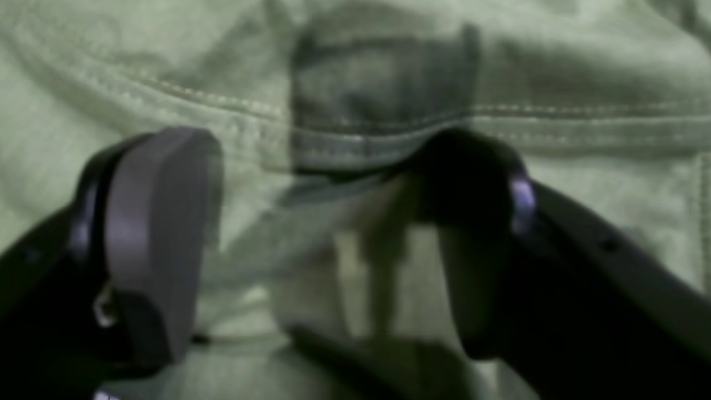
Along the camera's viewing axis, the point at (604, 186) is 12.6 cm out.
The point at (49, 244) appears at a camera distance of 7.2 cm.
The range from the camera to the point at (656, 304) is 6.5 cm.
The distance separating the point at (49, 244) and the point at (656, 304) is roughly 7.7 cm.
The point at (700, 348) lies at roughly 5.8 cm from the camera.
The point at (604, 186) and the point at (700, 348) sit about 7.3 cm from each other.
